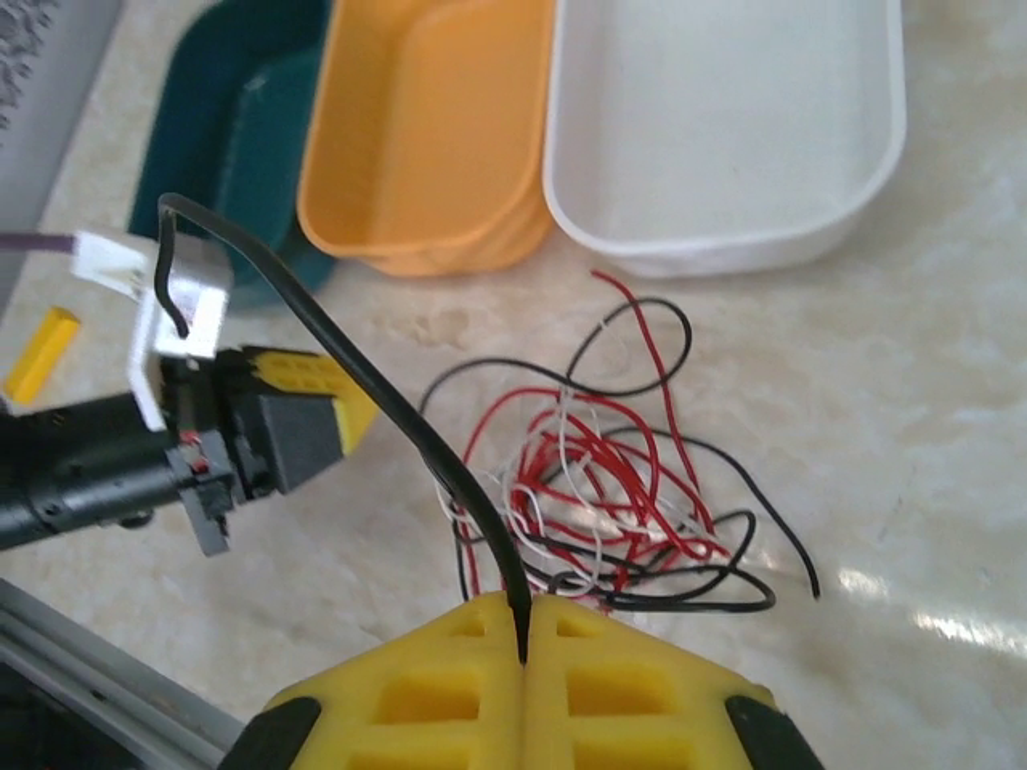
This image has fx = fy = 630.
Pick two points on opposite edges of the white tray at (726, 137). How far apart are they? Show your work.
Actual size ≈ 16.2 cm
Edges: (548, 137), (904, 137)
Apparent size = 904 - 548 = 356 px
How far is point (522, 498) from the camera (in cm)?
35.4
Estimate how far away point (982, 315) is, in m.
0.290
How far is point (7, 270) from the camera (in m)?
0.663
